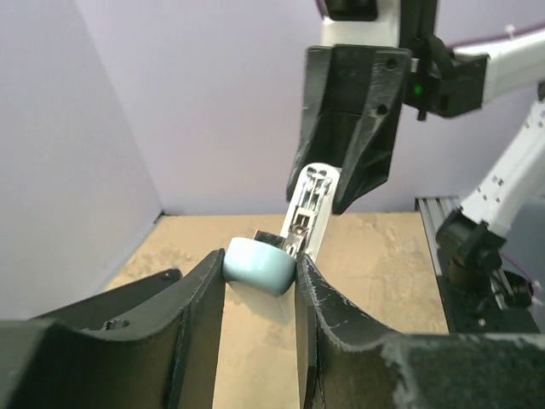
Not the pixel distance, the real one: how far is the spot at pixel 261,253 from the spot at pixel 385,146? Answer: 162 millimetres
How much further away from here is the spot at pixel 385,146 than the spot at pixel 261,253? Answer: 121 millimetres
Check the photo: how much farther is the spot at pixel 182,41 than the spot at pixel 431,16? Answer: 440 millimetres
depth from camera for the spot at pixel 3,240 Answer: 582 millimetres
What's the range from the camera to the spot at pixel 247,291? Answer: 139 millimetres
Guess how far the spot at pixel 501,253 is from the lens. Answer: 629 millimetres
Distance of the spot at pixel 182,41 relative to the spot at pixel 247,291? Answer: 757 millimetres
